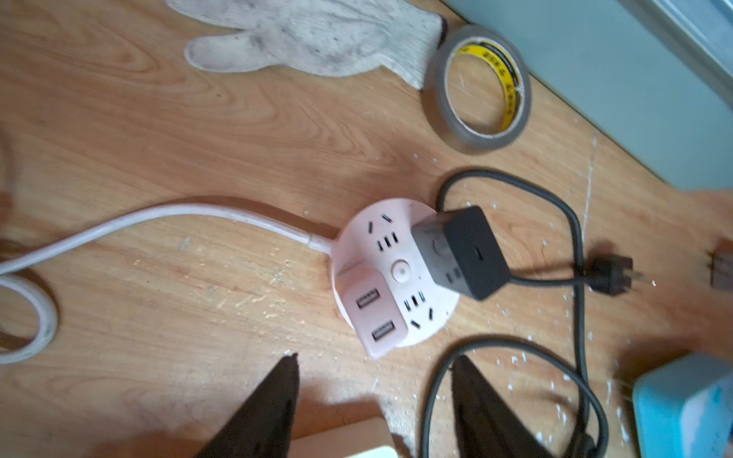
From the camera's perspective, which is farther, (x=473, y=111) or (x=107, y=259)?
(x=473, y=111)

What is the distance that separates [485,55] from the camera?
0.23 metres

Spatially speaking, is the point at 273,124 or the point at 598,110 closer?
the point at 273,124

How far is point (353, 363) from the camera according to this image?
204 mm

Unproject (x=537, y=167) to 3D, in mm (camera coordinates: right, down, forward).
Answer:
(162, -50, 248)

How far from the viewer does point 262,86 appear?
197 mm

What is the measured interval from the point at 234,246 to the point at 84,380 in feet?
0.39

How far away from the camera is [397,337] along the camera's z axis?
0.14 m

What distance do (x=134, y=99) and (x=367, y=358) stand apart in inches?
9.70

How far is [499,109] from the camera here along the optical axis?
0.24 meters

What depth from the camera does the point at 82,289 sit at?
168 mm

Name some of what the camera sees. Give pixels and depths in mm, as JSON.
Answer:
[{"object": "glove", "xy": [309, 35], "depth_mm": 197}, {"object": "round pink socket", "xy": [396, 273], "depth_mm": 185}, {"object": "tape roll", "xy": [475, 87], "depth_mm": 236}, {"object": "black cube plug", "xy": [460, 254], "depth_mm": 143}, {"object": "pink USB plug", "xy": [372, 313], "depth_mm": 136}]

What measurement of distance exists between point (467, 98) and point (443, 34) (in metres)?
0.06

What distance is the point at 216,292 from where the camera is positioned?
0.607 feet

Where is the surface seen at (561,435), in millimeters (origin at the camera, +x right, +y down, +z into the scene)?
(180, 189, 242)

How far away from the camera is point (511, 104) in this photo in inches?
9.27

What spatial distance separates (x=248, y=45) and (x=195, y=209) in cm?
11.8

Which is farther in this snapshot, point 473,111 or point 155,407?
point 473,111
